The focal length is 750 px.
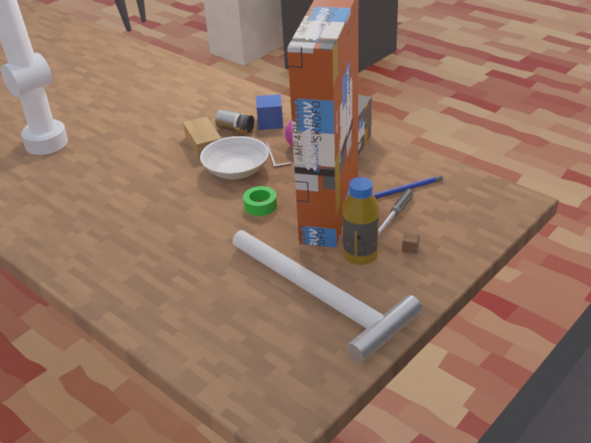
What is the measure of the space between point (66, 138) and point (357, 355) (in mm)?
703

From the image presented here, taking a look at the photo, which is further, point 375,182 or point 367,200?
point 375,182

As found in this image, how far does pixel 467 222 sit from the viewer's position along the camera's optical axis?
3.523ft

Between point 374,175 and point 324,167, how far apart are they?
233mm

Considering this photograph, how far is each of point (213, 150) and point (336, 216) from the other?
0.304 metres

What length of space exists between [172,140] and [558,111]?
1721mm

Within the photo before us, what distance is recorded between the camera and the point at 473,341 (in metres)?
1.753

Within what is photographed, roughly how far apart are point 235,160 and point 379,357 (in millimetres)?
479

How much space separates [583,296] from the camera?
1.855m

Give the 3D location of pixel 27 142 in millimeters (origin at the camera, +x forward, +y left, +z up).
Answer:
(1266, 453, 133)

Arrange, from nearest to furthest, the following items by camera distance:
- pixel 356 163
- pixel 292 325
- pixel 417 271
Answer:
1. pixel 292 325
2. pixel 417 271
3. pixel 356 163

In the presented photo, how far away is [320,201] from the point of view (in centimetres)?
99.9

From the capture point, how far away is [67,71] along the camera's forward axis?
154.1 centimetres

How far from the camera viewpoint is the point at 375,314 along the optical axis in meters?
0.899

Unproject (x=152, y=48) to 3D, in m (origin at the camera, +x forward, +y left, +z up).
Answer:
(1.612, 0.308, 0.373)

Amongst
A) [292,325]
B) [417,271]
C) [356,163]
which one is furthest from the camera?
[356,163]

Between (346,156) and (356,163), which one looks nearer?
(346,156)

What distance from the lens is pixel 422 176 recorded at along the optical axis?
117.2 centimetres

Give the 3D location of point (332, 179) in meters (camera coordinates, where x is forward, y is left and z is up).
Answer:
(0.973, -0.049, 0.055)

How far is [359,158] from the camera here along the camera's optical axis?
1.223m

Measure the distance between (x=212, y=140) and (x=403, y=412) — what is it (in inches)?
29.59

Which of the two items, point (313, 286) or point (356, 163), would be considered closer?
point (313, 286)

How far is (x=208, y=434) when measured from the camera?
1579 mm
